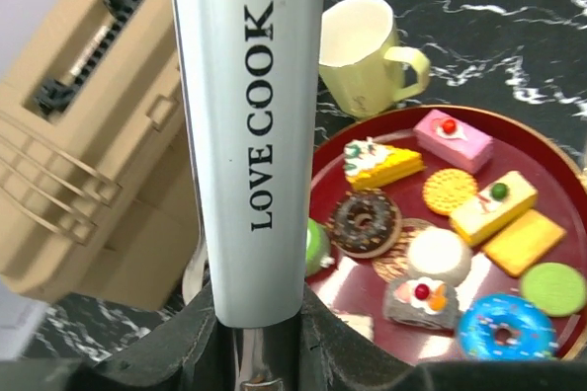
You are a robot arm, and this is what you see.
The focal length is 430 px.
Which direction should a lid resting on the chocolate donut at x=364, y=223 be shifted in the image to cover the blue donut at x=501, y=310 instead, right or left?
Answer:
Right.
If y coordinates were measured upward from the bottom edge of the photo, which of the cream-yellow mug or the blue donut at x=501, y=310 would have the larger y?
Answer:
The cream-yellow mug.
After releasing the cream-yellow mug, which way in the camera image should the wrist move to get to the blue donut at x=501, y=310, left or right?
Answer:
Right.
